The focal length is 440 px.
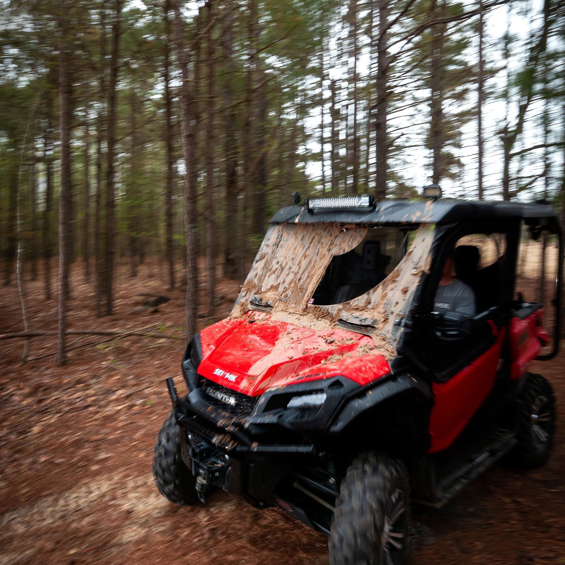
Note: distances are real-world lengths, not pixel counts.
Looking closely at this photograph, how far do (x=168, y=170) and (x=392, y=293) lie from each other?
34.2ft

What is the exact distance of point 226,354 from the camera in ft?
9.52

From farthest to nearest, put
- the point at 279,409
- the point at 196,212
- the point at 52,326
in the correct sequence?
1. the point at 52,326
2. the point at 196,212
3. the point at 279,409

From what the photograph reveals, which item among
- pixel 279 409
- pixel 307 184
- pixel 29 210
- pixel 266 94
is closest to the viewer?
pixel 279 409

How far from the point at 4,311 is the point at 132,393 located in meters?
9.34

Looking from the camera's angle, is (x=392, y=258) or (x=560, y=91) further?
(x=560, y=91)

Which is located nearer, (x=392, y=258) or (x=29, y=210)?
(x=392, y=258)

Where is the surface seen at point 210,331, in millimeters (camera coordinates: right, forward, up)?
(-552, 3355, -371)

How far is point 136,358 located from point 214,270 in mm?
2339

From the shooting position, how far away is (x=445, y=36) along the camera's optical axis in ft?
26.4

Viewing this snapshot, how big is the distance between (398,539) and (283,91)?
917cm

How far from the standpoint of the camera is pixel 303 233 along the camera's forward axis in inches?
140

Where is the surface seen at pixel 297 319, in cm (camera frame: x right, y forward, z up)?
(11, 320, -27)

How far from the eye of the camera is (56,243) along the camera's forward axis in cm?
2136

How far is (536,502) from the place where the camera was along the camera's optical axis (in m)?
3.40

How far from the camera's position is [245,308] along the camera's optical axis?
3619 mm

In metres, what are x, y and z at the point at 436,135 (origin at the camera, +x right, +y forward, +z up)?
(3.56, 10.20, 3.40)

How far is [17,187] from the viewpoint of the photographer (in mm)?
13328

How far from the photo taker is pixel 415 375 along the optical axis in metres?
2.63

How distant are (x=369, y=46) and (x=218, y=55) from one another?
12.0 ft

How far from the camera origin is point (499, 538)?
9.77 feet

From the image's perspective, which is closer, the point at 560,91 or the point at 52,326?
the point at 560,91

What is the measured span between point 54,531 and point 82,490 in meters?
0.54
